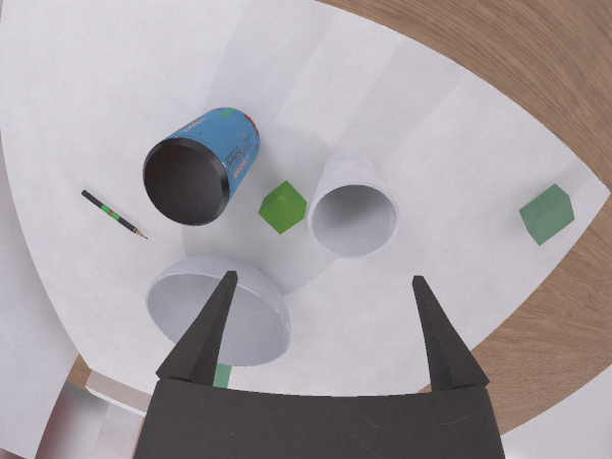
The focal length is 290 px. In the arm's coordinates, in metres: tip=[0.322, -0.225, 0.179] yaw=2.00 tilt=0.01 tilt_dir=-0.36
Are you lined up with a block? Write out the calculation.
Block: at (283, 208)
Going straight down, the gripper lands at: (328, 165)
Error right in the image ≈ -0.044 m
Error up in the image ≈ -0.037 m
Image right, in the arm's axes = (cos(yaw), sin(yaw)) = (cos(2.00), sin(2.00)) = (-0.416, 0.909)
Image up, in the arm's axes = (-sin(yaw), cos(yaw)) = (-0.909, -0.416)
Move = error right · image right + error up · image up = -0.044 · (-0.416, 0.909) + (-0.037) · (-0.909, -0.416) = (0.052, -0.025) m
Target = tip + move = (0.322, -0.225) + (0.052, -0.025) = (0.374, -0.250) m
Length of the move = √(0.052² + (-0.025)²) = 0.058 m
Lined up (within 0.02 m)? 0.058 ≥ 0.02, so no
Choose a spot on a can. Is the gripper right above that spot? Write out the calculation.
Can: at (201, 166)
Going straight down, the gripper lands at: (328, 165)
Error right in the image ≈ -0.087 m
Error up in the image ≈ 0.041 m
Image right, in the arm's axes = (cos(yaw), sin(yaw)) = (cos(2.00), sin(2.00)) = (-0.416, 0.909)
Image up, in the arm's axes = (-sin(yaw), cos(yaw)) = (-0.909, -0.416)
Move = error right · image right + error up · image up = -0.087 · (-0.416, 0.909) + 0.041 · (-0.909, -0.416) = (-0.001, -0.096) m
Target = tip + move = (0.322, -0.225) + (-0.001, -0.096) = (0.321, -0.321) m
Length of the move = √((-0.001)² + (-0.096)²) = 0.096 m
Lined up (within 0.02 m)? 0.096 ≥ 0.02, so no
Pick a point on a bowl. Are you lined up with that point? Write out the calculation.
Bowl: at (247, 313)
Going straight down, the gripper lands at: (328, 165)
Error right in the image ≈ -0.120 m
Error up in the image ≈ -0.240 m
Image right, in the arm's axes = (cos(yaw), sin(yaw)) = (cos(2.00), sin(2.00)) = (-0.416, 0.909)
Image up, in the arm's axes = (-sin(yaw), cos(yaw)) = (-0.909, -0.416)
Move = error right · image right + error up · image up = -0.120 · (-0.416, 0.909) + (-0.240) · (-0.909, -0.416) = (0.268, -0.009) m
Target = tip + move = (0.322, -0.225) + (0.268, -0.009) = (0.590, -0.234) m
Length of the move = √(0.268² + (-0.009)²) = 0.268 m
Lined up (within 0.02 m)? 0.268 ≥ 0.02, so no
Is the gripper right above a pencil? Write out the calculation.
Pencil: at (112, 214)
Going straight down, the gripper lands at: (328, 165)
Error right in the image ≈ -0.298 m
Error up in the image ≈ -0.059 m
Image right, in the arm's axes = (cos(yaw), sin(yaw)) = (cos(2.00), sin(2.00)) = (-0.416, 0.909)
Image up, in the arm's axes = (-sin(yaw), cos(yaw)) = (-0.909, -0.416)
Move = error right · image right + error up · image up = -0.298 · (-0.416, 0.909) + (-0.059) · (-0.909, -0.416) = (0.178, -0.246) m
Target = tip + move = (0.322, -0.225) + (0.178, -0.246) = (0.500, -0.471) m
Length of the move = √(0.178² + (-0.246)²) = 0.304 m
Lined up (within 0.02 m)? 0.304 ≥ 0.02, so no
